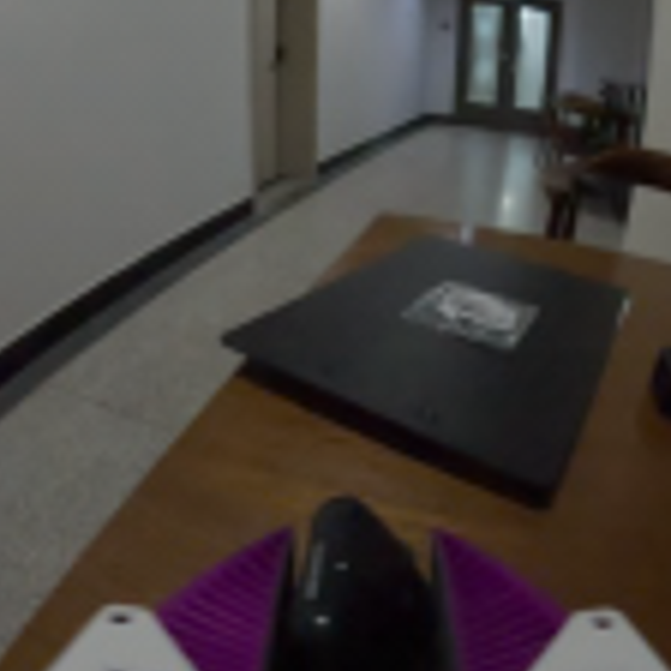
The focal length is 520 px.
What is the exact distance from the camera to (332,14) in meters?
3.26

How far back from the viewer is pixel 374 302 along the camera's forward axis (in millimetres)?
396

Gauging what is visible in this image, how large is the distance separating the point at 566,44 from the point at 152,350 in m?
6.21

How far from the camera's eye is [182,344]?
6.087 feet

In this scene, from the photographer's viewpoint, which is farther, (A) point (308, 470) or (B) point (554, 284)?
(B) point (554, 284)

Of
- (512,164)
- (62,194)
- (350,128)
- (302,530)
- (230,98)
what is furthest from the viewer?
(512,164)

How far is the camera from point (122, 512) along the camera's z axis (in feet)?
0.76

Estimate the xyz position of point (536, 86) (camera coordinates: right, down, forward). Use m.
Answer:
(2.505, -3.177, 5.773)

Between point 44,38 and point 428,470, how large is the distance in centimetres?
177.1

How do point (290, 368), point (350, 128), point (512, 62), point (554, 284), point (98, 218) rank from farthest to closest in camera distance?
point (512, 62), point (350, 128), point (98, 218), point (554, 284), point (290, 368)

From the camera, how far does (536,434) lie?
26.3 cm

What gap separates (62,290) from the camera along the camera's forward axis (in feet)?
5.73

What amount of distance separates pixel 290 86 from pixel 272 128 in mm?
318

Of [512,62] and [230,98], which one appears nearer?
[230,98]

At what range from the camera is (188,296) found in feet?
7.14

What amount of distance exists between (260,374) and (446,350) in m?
0.12

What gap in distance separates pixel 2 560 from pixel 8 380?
76.2 cm

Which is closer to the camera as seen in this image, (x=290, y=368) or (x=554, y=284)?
(x=290, y=368)

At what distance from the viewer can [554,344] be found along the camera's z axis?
1.147ft

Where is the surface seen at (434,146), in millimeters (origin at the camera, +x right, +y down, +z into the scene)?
(1038, -2022, 5288)

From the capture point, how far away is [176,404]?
61.41 inches

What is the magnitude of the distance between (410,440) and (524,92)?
6.82 metres

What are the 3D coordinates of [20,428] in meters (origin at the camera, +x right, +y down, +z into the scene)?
(-0.994, 0.284, 1.417)
